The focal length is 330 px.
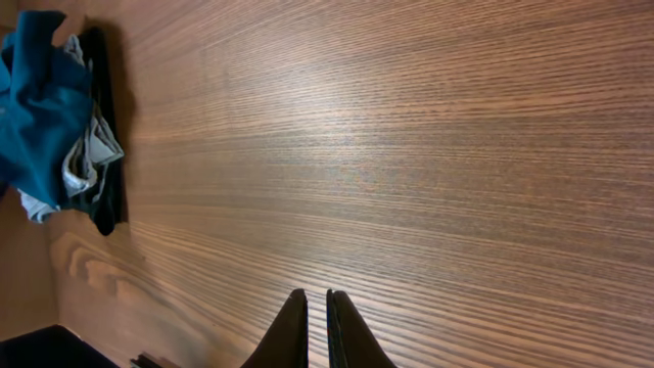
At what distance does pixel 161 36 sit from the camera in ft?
1.38

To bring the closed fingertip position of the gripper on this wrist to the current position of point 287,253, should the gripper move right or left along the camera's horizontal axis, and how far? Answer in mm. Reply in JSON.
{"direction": "left", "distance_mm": 36}

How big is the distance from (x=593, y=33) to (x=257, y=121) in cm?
27.1

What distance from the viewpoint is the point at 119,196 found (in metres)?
0.52

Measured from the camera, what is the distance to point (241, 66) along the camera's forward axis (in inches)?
13.57

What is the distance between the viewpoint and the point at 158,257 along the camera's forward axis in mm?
481

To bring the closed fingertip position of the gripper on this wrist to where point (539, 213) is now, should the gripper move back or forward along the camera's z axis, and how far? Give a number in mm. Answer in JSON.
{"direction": "forward", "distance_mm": 115}

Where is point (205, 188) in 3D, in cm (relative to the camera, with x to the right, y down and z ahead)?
(-14.3, 0.7, 40.0)

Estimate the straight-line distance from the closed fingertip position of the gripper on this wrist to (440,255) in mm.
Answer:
178

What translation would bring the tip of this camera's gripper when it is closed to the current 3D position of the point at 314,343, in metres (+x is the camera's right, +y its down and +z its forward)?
(-0.009, 0.126, 0.234)

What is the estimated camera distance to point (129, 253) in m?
0.53

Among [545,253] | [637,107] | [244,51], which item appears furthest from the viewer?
[244,51]

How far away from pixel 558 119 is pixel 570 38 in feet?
0.15

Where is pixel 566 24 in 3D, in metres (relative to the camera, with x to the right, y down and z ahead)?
(0.142, -0.093, 0.192)

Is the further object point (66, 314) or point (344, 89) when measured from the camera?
point (66, 314)

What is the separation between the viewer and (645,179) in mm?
180

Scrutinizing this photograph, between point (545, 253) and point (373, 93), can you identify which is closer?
point (545, 253)

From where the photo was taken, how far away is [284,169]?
326 millimetres

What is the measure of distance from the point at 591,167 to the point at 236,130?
0.30 m

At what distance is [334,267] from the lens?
30.4cm

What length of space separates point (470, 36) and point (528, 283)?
169 millimetres

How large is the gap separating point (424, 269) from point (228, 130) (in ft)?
0.81

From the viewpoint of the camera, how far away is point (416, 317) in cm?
26.4

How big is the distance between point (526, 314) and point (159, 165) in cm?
44.3

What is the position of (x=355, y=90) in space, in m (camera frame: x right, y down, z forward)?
(0.026, -0.076, 0.273)

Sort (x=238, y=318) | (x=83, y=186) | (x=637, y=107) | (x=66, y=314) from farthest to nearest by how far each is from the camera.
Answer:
(x=66, y=314) > (x=83, y=186) > (x=238, y=318) > (x=637, y=107)
